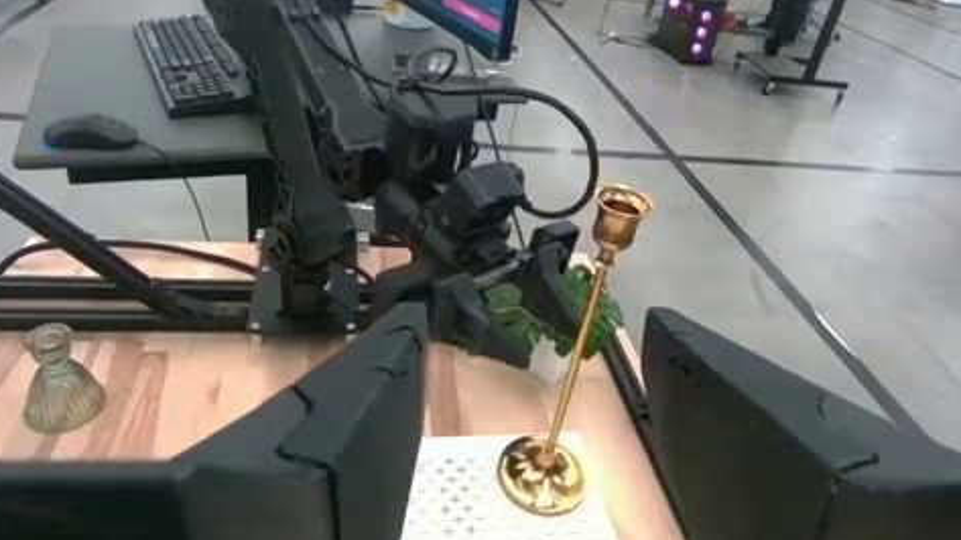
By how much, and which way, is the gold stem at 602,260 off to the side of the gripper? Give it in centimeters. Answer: It comes to 6.1 centimeters right.
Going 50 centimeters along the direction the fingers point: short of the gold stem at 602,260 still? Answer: no
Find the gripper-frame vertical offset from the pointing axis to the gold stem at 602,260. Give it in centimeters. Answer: The gripper should go 9.8 centimeters down.
